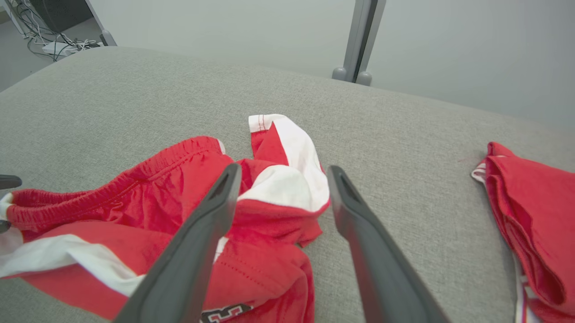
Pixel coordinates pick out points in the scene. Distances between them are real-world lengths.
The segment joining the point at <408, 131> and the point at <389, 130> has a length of 0.024 metres.
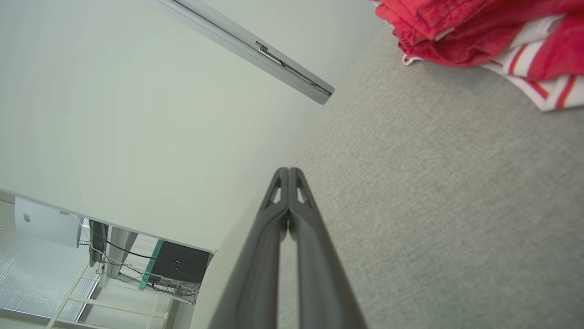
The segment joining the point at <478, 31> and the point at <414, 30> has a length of 0.045 metres.
